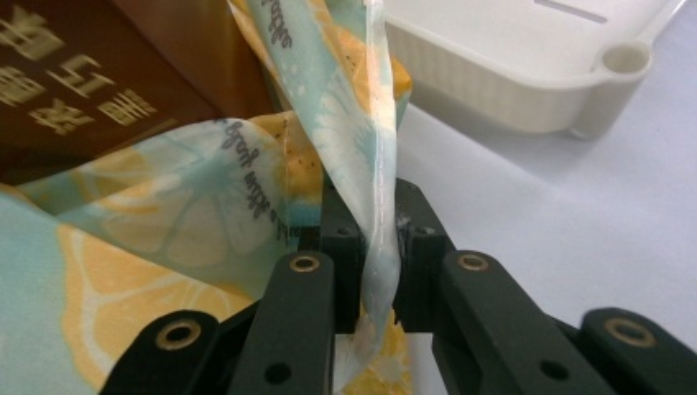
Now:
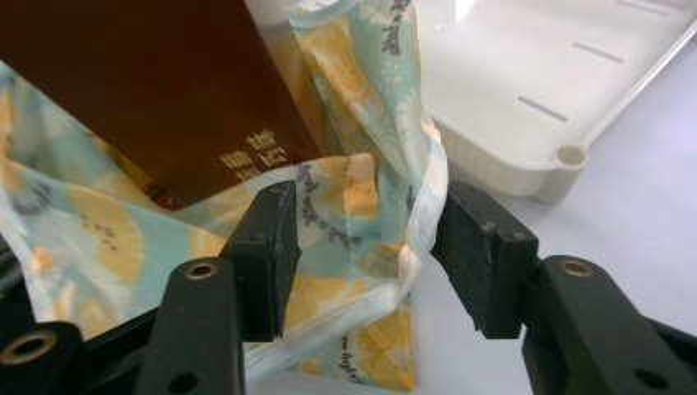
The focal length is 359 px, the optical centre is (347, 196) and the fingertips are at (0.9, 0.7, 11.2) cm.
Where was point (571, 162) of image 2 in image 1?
[625, 69]
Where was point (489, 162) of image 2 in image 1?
[498, 88]
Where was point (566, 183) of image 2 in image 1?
[616, 104]
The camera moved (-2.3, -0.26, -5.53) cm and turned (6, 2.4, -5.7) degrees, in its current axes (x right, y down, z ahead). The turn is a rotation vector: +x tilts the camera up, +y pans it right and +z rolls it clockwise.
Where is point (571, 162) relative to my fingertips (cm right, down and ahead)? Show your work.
Match in image 1: (625, 69)
Lens distortion: small
With the camera's turn undone = (625, 69) rotated by (-6, -2.4, 5.7) degrees = (604, 139)
Disparity in x = 604 - 571 = 33 px
Pixels from centre = 604 - 347 = 257 px
Depth = (focal length × move right - pixels from centre × move ahead) / disparity = (359 × (-2.3) - 257 × (-5.53)) / 33 = (-825.7 - (-1421.21)) / 33 = 595.51 / 33 = 18.0 cm
Right of the camera = (x - centre x) × depth / focal length = (571 - 347) × 18.0 / 359 = 11.2 cm
Down from the camera = (y - centre y) × depth / focal length = (162 - 196) × 18.0 / 359 = -1.7 cm
Offset = (right, down, depth) - fingertips = (11.2, -1.7, 18.0) - (0.9, 0.7, 11.2) = (10.3, -2.4, 6.8) cm
Between the fingers? no
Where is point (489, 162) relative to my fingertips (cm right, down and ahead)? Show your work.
Match in image 1: (498, 88)
Lens distortion: small
With the camera's turn undone = (498, 88) rotated by (-6, -2.4, 5.7) degrees = (485, 143)
Disparity in y = 143 - 162 = -19 px
Pixels from centre = 143 - 196 = -53 px
Depth = (focal length × move down - pixels from centre × move ahead) / disparity = (359 × (-0.26) - (-53) × (-5.53)) / (-19) = (-93.34 - 293.09) / (-19) = -386.43 / (-19) = 20.3 cm
Right of the camera = (x - centre x) × depth / focal length = (489 - 347) × 20.3 / 359 = 8.0 cm
Down from the camera = (y - centre y) × depth / focal length = (162 - 196) × 20.3 / 359 = -1.9 cm
Offset = (right, down, depth) - fingertips = (8.0, -1.9, 20.3) - (0.9, 0.7, 11.2) = (7.1, -2.6, 9.1) cm
Between the fingers? no
